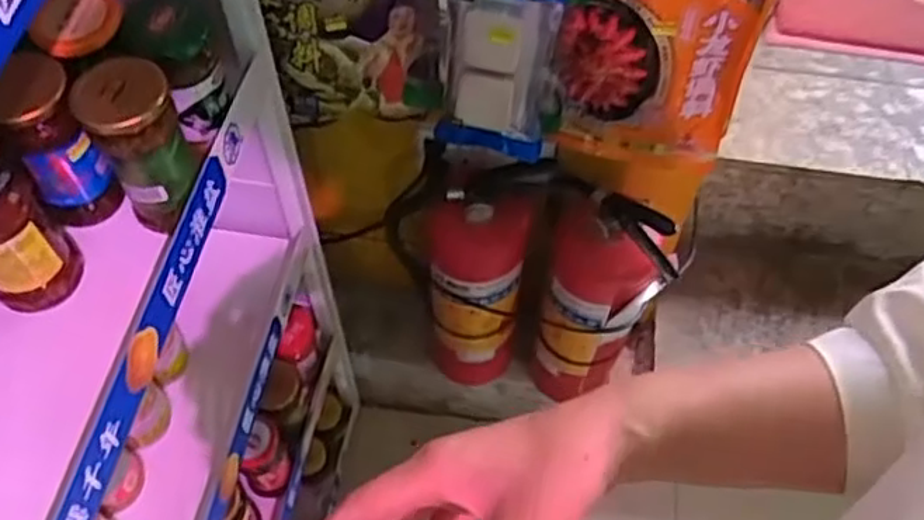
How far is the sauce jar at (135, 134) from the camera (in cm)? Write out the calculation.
Edges: (84, 71), (177, 221)
Actual span ≈ 13.1 cm
Span in pixels = √((177 - 84)² + (221 - 71)²) = 176 px
Focal length ≈ 820 px
Distance = focal length · actual span / span in pixels = 820 · 13.1 / 176 = 61.0 cm
